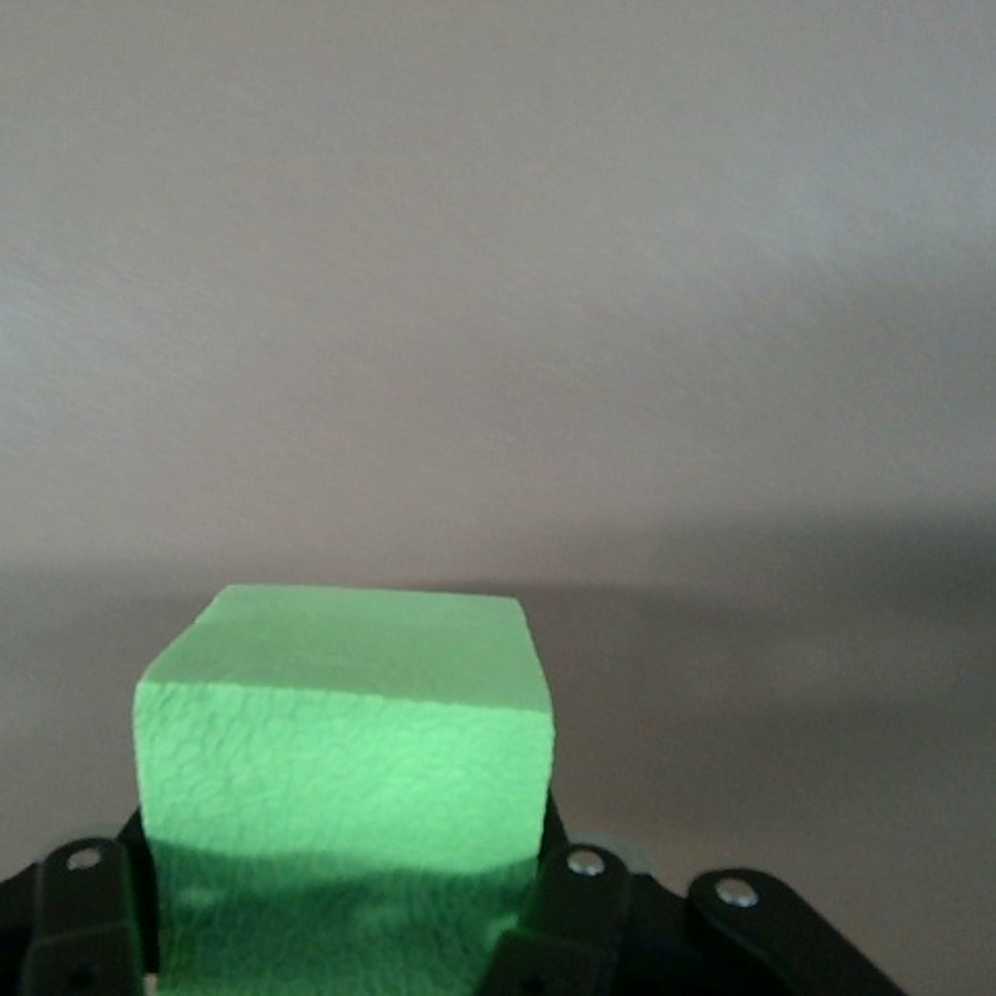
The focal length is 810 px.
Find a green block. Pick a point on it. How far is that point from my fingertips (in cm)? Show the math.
Where the fingertips would meet: at (358, 811), depth ≈ 16.4 cm
Green block: at (345, 745), depth ≈ 11.5 cm
Ahead = object depth − fingertip depth = 11.5 − 16.4 = -4.9 cm
Right of the fingertips ≈ 0.1 cm
Down from the fingertips ≈ -2.8 cm
Distance = √(ahead² + right² + down²) = √((-4.9)² + 0.1² + (-2.8)²) = 5.6 cm
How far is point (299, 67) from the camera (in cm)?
21.8
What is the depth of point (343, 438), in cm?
22.6
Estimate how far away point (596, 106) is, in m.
0.217
